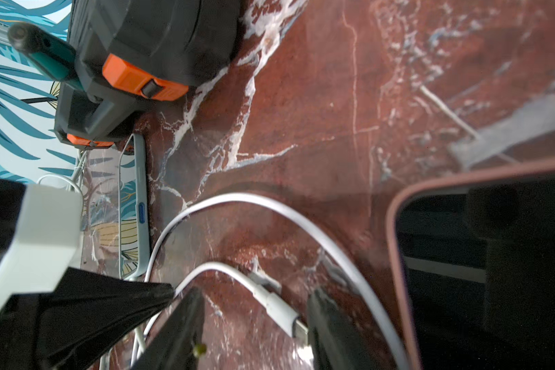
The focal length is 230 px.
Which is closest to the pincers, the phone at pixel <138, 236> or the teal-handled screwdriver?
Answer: The phone
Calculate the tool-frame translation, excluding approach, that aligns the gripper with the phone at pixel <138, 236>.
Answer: Left: 11.7 cm, down: 7.2 cm
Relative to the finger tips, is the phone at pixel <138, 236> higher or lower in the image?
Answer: Higher
